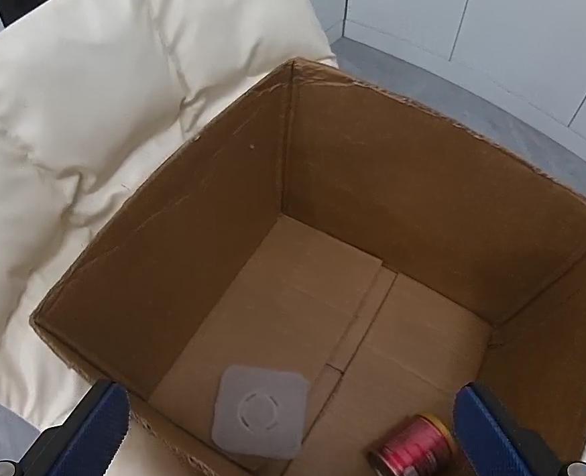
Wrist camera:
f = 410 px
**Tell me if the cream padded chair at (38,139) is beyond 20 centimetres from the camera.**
Yes.

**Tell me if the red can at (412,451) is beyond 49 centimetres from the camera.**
No.

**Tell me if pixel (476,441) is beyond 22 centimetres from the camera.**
No.

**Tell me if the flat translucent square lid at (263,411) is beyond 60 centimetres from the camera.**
No.

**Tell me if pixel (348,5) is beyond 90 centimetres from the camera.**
Yes.

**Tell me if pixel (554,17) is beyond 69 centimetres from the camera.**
Yes.

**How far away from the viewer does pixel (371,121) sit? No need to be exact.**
Pixel (371,121) is at a depth of 32 centimetres.

